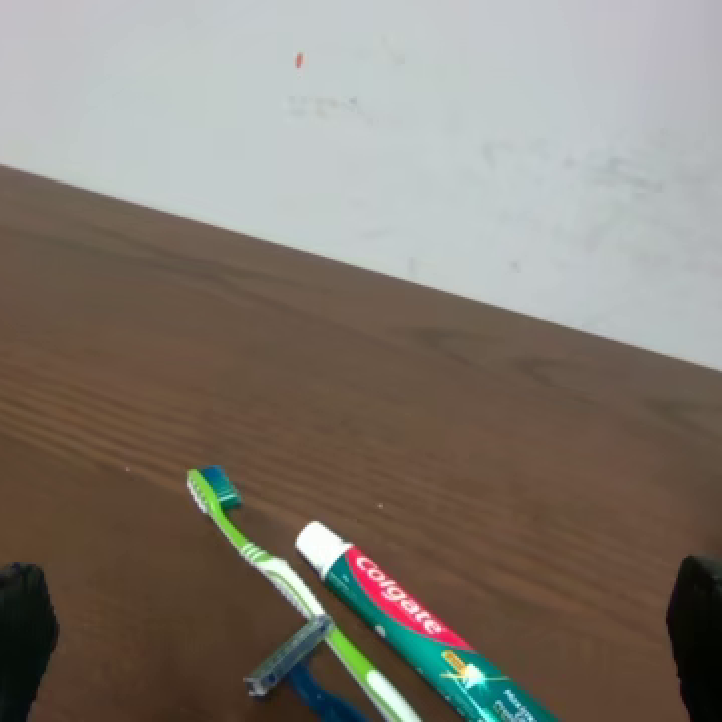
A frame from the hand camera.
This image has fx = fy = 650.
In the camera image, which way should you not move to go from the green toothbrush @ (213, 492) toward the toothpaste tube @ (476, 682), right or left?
left
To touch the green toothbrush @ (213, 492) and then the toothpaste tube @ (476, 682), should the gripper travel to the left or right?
right
